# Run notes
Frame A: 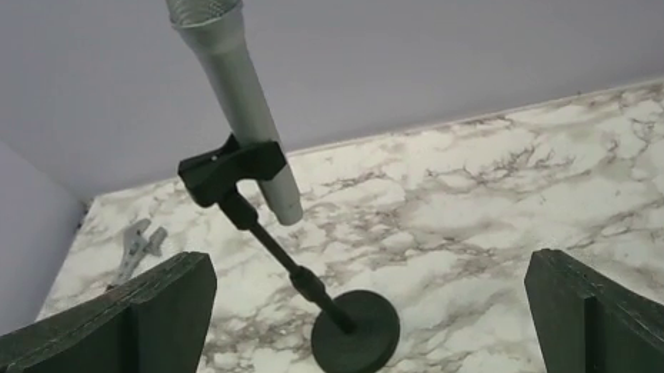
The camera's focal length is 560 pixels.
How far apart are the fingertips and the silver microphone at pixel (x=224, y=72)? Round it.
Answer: 29 centimeters
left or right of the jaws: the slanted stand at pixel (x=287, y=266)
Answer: left
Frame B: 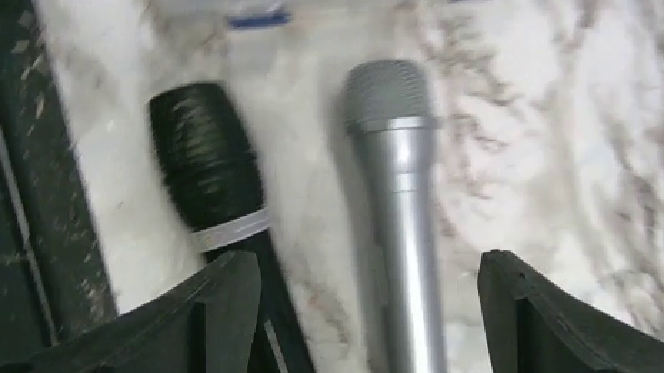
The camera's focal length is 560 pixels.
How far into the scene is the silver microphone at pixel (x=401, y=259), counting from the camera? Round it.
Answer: 27 centimeters
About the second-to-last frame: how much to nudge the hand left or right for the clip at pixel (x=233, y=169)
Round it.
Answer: left 12 centimeters
